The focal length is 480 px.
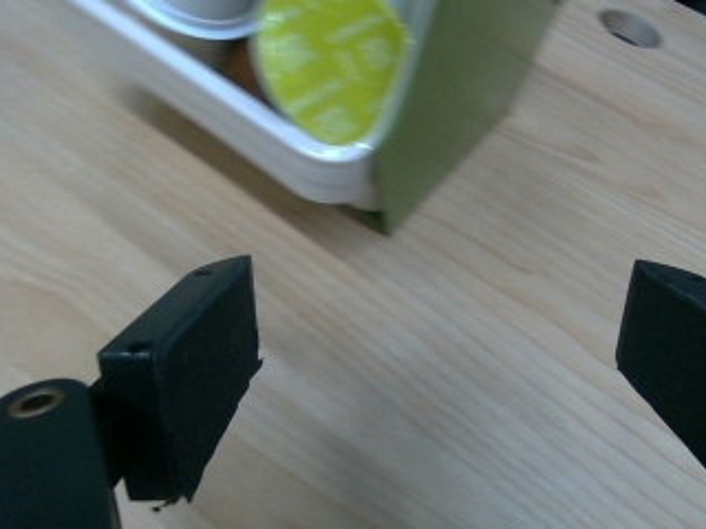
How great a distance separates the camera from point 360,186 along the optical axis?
144mm

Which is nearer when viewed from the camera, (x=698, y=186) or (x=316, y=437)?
(x=316, y=437)

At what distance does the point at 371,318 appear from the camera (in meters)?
0.174

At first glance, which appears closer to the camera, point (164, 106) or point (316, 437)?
point (316, 437)

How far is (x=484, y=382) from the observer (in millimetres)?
166

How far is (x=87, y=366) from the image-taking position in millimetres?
152

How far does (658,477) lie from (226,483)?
0.141 meters

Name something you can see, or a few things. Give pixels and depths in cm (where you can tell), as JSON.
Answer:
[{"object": "green sleeve", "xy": [457, 104], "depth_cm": 16.5}, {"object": "yellow-green capsule lid", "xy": [334, 65], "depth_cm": 13.8}, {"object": "white capsule", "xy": [199, 12]}]

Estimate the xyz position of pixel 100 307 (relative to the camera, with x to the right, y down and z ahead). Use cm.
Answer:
(-8.2, 1.4, 16.3)

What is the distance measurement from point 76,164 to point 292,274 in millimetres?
96

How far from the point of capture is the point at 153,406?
0.212 feet

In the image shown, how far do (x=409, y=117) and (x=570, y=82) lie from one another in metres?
0.201

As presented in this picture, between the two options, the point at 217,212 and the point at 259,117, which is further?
the point at 217,212

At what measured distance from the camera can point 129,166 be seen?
0.645 ft

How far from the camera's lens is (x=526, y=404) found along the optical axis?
16.4cm

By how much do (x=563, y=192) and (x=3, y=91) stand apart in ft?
0.821

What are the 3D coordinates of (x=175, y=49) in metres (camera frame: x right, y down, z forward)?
(-0.056, -0.069, 0.157)

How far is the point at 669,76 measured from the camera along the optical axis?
0.305m
